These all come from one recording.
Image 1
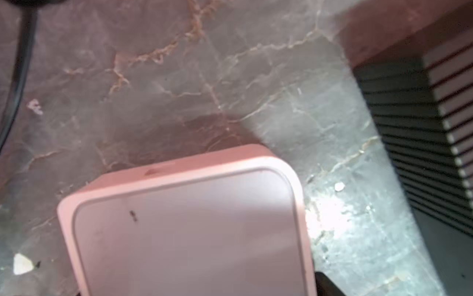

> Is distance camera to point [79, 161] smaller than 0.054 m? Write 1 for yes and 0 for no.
0
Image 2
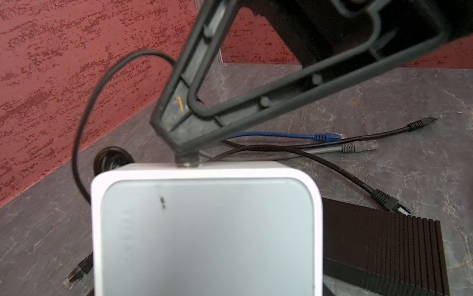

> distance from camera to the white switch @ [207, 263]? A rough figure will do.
0.07 m
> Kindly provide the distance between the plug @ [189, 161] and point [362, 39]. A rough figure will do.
0.06 m
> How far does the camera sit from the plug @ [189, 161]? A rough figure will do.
0.08 m
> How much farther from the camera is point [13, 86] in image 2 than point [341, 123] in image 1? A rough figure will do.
0.31 m
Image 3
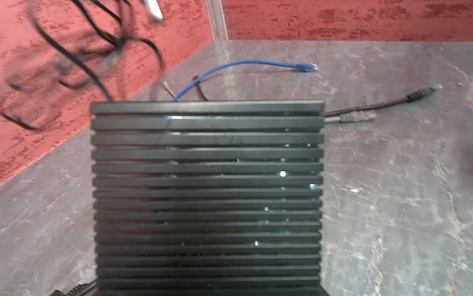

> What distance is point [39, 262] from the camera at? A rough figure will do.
0.28 m
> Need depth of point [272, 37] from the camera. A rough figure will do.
0.75 m
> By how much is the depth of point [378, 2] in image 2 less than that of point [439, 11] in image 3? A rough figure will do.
0.46 m
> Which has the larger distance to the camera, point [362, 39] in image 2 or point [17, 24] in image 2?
point [17, 24] in image 2
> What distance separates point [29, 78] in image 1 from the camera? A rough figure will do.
0.08 m
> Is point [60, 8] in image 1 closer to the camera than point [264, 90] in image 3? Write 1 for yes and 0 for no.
1
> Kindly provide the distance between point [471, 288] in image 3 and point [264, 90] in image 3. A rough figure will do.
0.37 m
